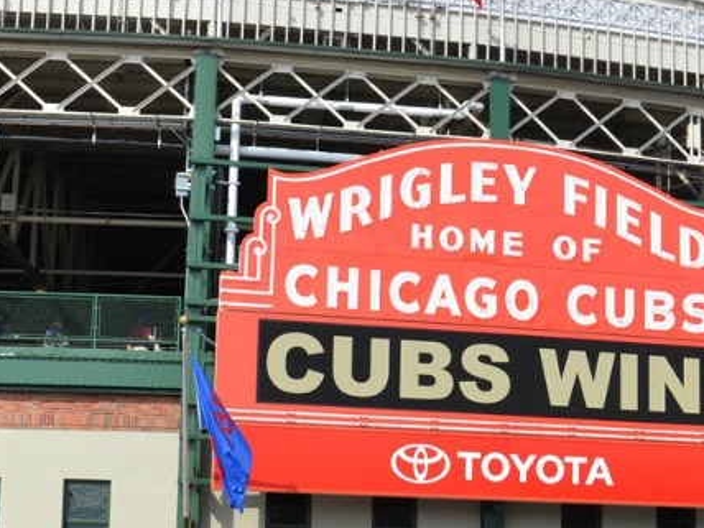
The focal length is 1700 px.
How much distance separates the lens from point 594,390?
3137 cm

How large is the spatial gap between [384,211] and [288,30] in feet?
14.5

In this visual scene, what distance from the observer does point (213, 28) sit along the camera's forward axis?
1295 inches

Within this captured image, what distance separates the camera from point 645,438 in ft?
103

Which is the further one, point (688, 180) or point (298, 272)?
point (688, 180)

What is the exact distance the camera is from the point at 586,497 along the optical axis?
102ft

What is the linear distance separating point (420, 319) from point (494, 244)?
2.03 metres

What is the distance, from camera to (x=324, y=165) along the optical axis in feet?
119

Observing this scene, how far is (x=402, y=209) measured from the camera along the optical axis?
3130 centimetres

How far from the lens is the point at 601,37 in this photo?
34258 mm

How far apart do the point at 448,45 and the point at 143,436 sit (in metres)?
9.78

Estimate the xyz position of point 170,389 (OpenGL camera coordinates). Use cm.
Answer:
(-325, -226, -3097)

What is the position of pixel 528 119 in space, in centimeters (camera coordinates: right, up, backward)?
(357, 291, -3445)

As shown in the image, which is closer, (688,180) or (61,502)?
(61,502)

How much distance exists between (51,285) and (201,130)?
1223 cm

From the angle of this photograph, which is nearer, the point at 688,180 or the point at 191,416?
the point at 191,416

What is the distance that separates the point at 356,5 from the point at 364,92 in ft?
7.79

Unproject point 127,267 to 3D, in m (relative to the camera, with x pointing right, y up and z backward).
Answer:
(-6.06, -0.12, -47.13)

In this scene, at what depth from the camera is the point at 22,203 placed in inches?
1534

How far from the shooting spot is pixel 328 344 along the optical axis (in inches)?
1207

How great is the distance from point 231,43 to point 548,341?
26.7 ft
